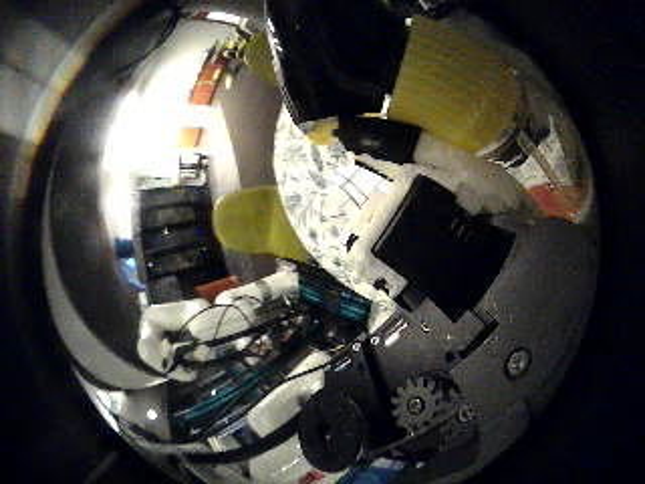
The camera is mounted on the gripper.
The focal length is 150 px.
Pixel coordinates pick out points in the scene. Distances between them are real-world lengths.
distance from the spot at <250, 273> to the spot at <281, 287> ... 2145mm
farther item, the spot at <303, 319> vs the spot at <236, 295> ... the spot at <303, 319>
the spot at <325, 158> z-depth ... 398mm
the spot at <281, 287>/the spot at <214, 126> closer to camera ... the spot at <281, 287>
